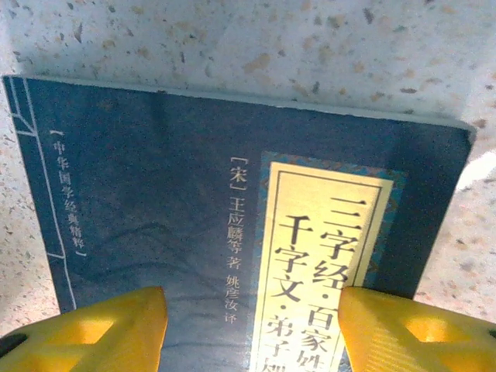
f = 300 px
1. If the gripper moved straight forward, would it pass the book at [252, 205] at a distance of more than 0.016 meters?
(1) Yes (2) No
(1)
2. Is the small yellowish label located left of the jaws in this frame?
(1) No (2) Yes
(1)
